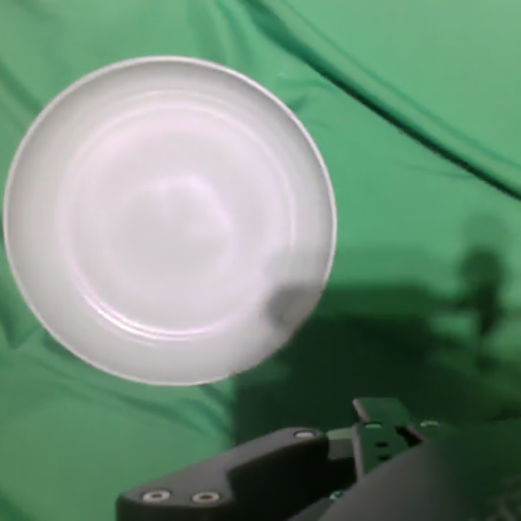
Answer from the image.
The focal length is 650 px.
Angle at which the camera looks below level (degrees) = 82
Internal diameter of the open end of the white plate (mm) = 188
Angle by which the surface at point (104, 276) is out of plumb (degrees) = 84
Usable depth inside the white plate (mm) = 19
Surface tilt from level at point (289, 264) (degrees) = 17
